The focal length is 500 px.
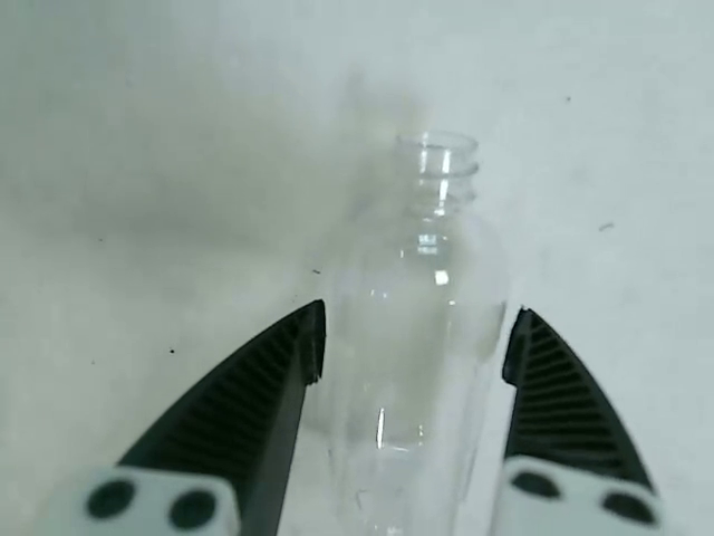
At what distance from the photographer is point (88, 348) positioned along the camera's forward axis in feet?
0.53

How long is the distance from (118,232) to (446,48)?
4.07 inches

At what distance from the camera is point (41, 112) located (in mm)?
132

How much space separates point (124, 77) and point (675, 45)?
0.14 m

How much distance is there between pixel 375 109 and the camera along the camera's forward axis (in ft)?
0.43

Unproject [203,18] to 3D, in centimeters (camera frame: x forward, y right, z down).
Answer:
(12.2, -4.0, -6.1)

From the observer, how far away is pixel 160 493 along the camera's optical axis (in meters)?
0.07

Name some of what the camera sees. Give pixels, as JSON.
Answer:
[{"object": "clear bottle", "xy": [435, 247]}]

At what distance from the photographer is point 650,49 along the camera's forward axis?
125mm

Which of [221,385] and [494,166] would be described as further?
[494,166]

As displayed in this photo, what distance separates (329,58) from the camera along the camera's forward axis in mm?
126

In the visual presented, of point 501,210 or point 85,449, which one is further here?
point 85,449

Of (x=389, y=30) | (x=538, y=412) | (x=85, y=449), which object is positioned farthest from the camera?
(x=85, y=449)

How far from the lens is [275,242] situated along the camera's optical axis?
14.5 cm

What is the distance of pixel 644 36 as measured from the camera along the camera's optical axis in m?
0.12

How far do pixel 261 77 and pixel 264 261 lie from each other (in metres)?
0.05

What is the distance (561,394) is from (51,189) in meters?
0.14

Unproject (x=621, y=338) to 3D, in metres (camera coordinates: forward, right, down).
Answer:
(0.154, 0.077, 0.022)
